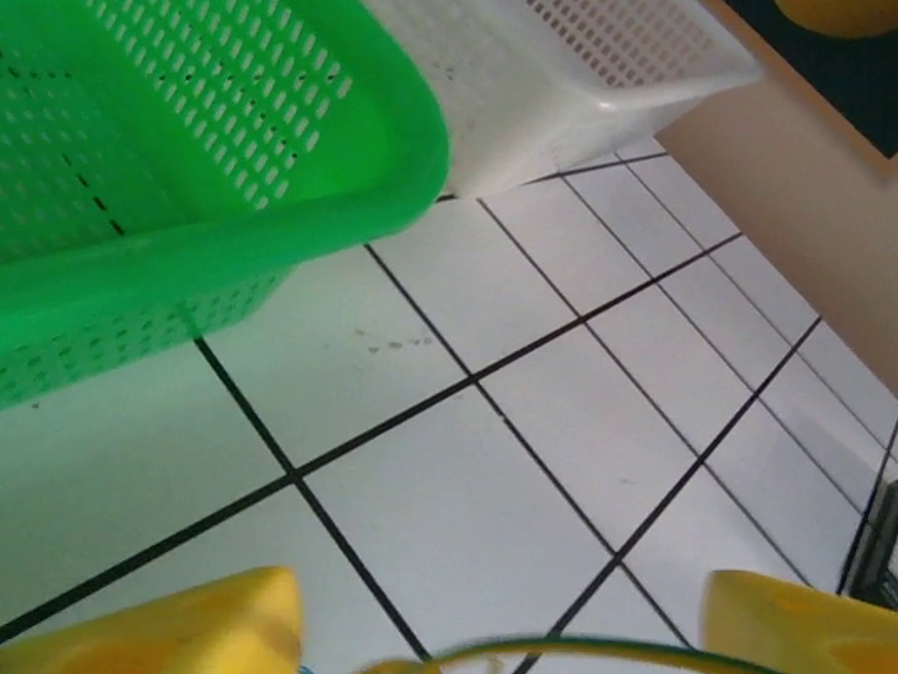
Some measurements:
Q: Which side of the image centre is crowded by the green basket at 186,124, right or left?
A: left
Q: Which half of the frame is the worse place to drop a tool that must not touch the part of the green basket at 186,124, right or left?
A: left
